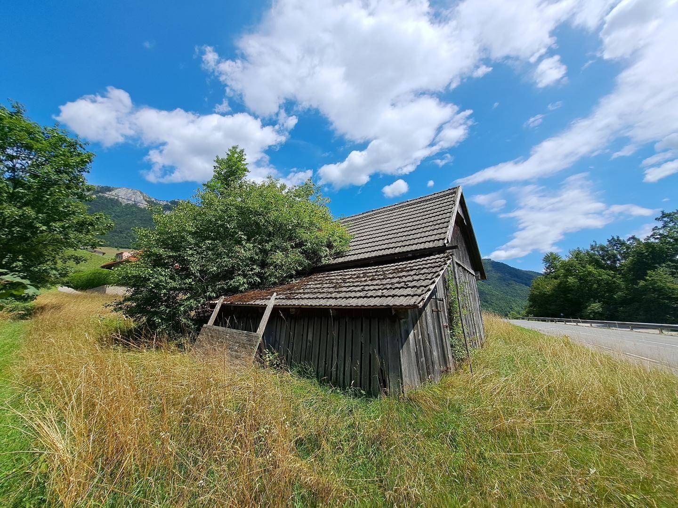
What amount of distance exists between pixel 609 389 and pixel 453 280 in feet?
12.3

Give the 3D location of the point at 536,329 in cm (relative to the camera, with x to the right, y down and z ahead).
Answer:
(1530, 587, 1930)

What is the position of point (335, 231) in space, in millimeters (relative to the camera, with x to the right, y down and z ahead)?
(-123, -920, 10008)

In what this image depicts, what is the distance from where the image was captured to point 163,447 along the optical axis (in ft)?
9.27

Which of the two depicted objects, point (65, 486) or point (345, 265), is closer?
point (65, 486)

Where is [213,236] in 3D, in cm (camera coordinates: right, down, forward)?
(-469, -64, 926)

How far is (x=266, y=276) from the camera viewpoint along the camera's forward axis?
871cm

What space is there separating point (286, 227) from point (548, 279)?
60.3 meters

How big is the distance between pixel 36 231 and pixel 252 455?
572 inches

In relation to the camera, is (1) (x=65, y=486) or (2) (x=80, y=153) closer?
(1) (x=65, y=486)

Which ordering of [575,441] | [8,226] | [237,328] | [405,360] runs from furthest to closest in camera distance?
1. [8,226]
2. [237,328]
3. [405,360]
4. [575,441]

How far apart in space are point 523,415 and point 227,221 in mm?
9480

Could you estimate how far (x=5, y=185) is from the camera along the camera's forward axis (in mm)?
10117

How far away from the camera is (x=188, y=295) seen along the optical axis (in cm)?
866

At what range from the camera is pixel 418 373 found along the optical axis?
17.4 feet

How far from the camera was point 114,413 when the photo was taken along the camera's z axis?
2.96 metres

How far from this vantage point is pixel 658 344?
11867 mm

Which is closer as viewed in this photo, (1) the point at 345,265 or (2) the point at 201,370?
(2) the point at 201,370

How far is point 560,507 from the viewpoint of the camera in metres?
2.43

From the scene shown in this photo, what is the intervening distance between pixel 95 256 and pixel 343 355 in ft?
151

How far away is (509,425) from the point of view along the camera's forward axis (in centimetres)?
364

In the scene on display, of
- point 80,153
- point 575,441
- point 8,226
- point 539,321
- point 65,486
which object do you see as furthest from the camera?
point 539,321

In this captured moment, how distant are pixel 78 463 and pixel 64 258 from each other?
50.7ft
